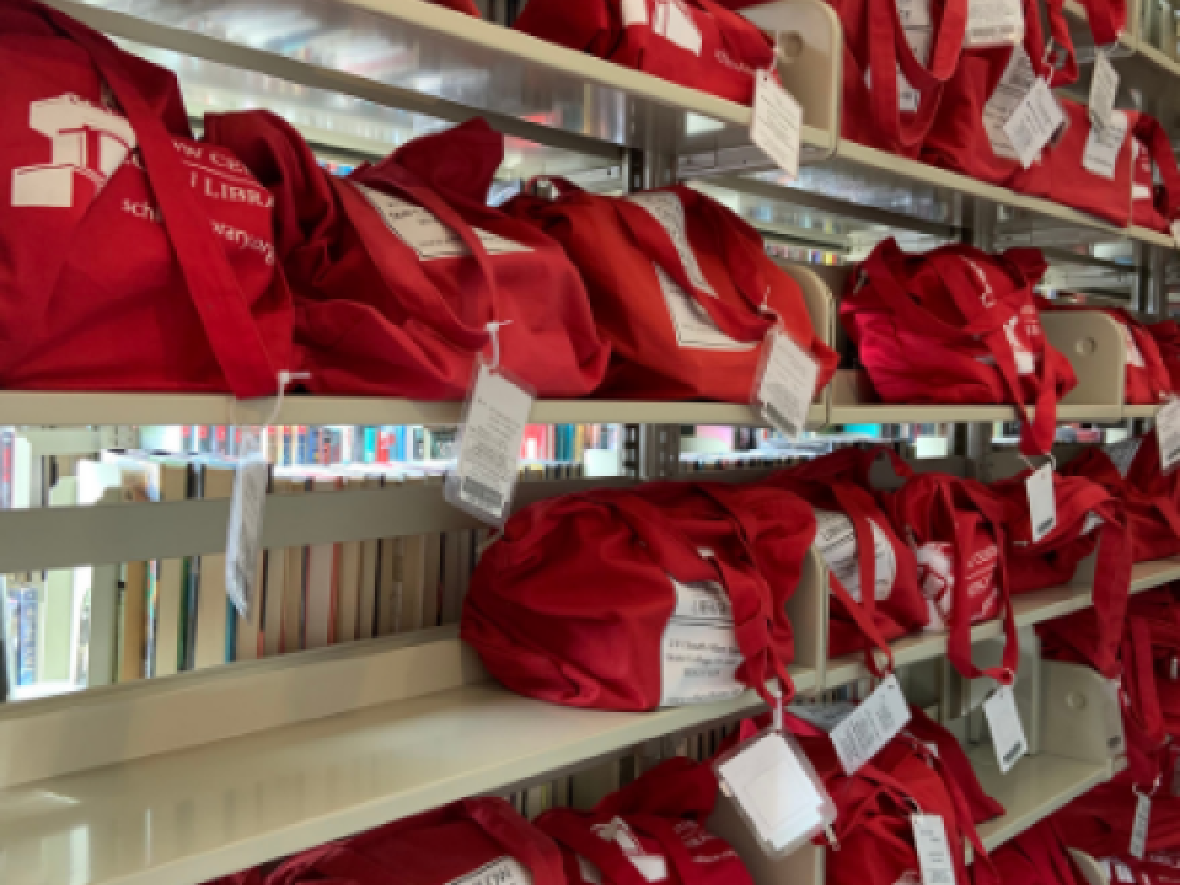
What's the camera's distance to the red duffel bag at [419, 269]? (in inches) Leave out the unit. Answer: 46.9
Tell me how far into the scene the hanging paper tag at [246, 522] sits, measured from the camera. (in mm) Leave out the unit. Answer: 1106
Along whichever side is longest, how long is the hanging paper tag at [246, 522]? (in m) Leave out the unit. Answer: 0.129
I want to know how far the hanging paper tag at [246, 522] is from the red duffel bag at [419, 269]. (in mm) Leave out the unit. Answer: 231
